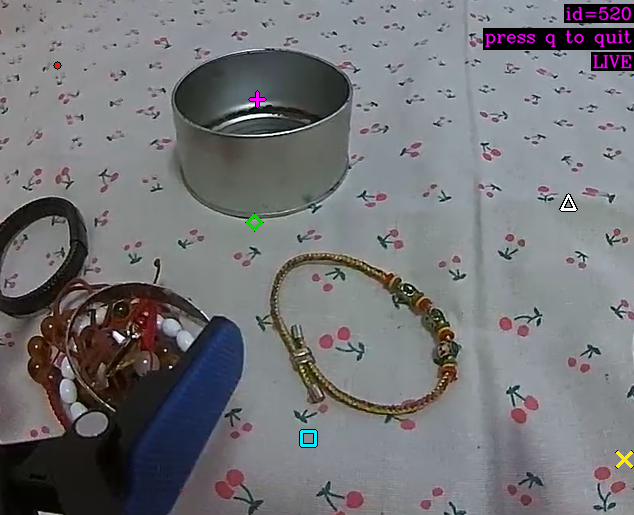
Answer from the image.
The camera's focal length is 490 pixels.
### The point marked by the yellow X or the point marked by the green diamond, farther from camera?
point marked by the green diamond

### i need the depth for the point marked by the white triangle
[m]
0.222

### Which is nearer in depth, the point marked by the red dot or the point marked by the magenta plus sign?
point marked by the magenta plus sign

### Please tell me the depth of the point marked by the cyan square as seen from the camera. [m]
0.172

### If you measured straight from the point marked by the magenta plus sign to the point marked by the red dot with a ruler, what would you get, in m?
0.211

